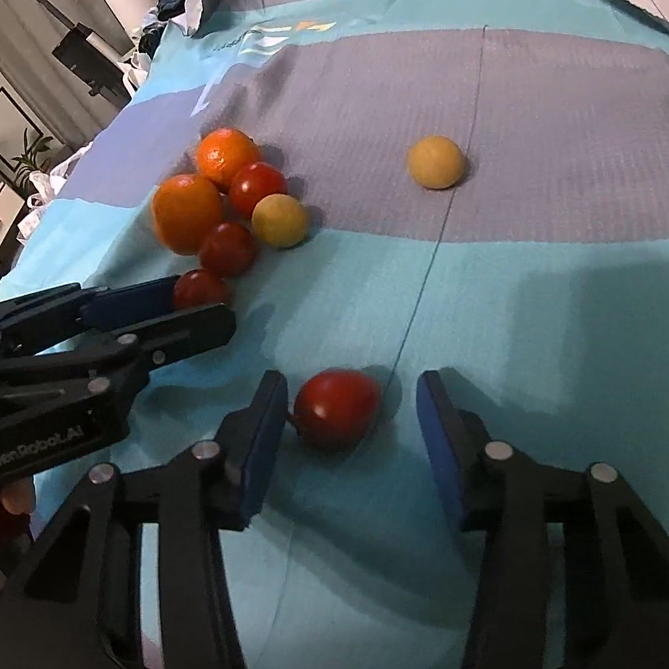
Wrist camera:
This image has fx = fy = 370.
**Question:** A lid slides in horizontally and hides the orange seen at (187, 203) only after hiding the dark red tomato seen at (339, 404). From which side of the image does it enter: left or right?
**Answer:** right

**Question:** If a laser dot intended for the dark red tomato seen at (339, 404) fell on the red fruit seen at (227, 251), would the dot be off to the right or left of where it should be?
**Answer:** left

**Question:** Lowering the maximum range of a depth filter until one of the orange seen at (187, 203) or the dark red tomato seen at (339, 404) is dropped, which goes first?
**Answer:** the orange

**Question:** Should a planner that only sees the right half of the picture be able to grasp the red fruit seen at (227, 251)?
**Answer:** no

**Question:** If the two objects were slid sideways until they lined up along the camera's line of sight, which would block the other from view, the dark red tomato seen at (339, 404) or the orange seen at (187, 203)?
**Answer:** the dark red tomato

